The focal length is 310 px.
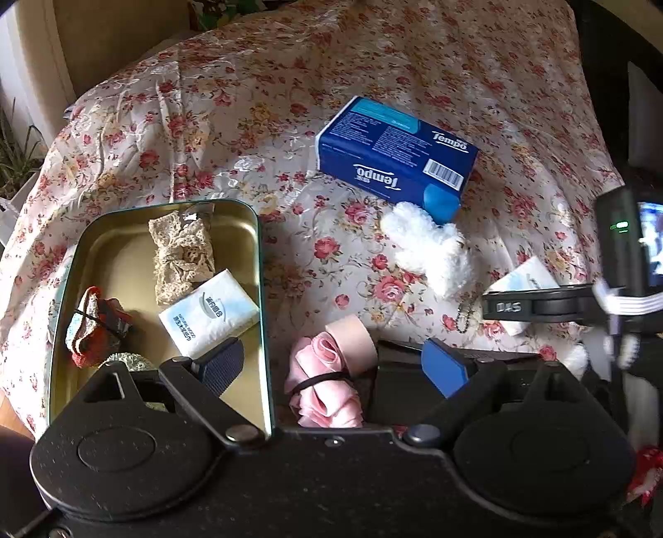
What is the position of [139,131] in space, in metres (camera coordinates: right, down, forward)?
(-0.220, -0.155, 0.271)

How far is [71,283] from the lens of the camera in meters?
0.213

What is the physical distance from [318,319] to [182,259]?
5.12 inches

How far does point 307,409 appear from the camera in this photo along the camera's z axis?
194 mm

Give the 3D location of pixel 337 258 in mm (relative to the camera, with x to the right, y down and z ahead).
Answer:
(2, -10, 286)

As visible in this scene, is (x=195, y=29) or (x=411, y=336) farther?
(x=195, y=29)

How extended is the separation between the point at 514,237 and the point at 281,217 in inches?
9.88

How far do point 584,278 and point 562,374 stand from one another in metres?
0.271

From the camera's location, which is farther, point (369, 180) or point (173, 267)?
point (369, 180)

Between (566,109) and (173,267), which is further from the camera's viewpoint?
(566,109)

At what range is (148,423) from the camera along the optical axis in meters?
0.055

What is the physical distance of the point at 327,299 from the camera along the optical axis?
0.270m

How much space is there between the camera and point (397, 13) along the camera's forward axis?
0.493 meters

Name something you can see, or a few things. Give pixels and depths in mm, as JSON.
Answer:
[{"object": "beige tape roll", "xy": [352, 339], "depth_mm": 215}, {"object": "blue Tempo tissue box", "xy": [396, 155], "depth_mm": 266}, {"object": "metal tin", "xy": [263, 315], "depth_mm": 219}, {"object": "pink satin scrunchie", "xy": [325, 389], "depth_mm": 197}]

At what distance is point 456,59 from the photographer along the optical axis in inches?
19.38

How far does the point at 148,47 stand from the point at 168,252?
0.479m

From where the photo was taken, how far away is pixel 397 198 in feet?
0.979

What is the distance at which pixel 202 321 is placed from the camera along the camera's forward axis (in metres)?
0.214
